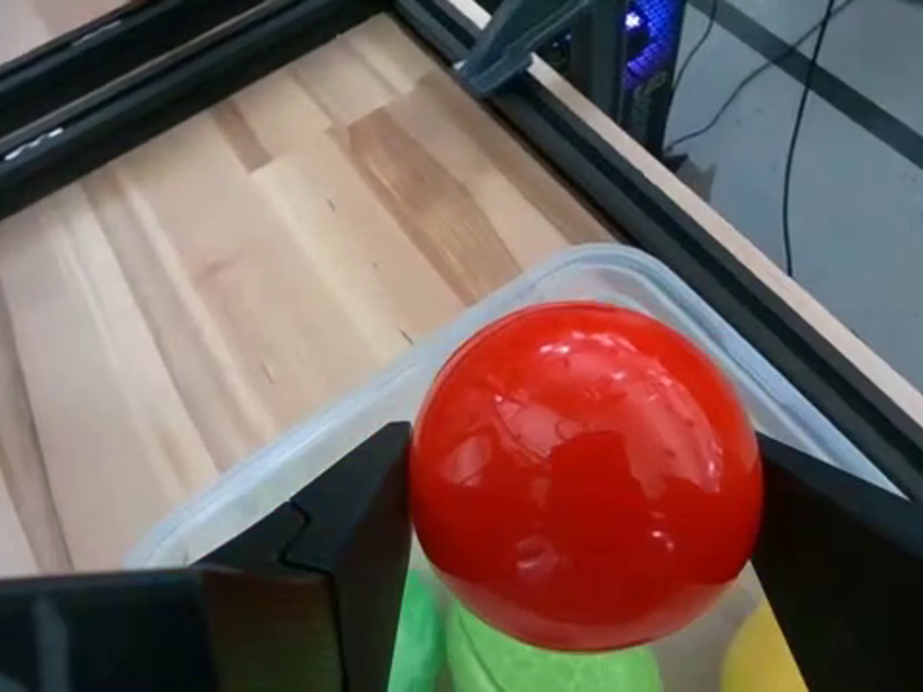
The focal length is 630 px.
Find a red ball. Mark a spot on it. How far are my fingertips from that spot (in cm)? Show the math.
Where the fingertips would meet: pixel (577, 457), depth ≈ 10.9 cm
Red ball: pixel (587, 462), depth ≈ 7.9 cm
Ahead = object depth − fingertip depth = 7.9 − 10.9 = -3.0 cm
Right of the fingertips ≈ -0.2 cm
Down from the fingertips ≈ -0.5 cm
Total distance = √(ahead² + right² + down²) = √((-3.0)² + (-0.2)² + (-0.5)²) = 3.0 cm
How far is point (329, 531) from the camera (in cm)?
6.8
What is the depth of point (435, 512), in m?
0.09
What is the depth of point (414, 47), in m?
0.33
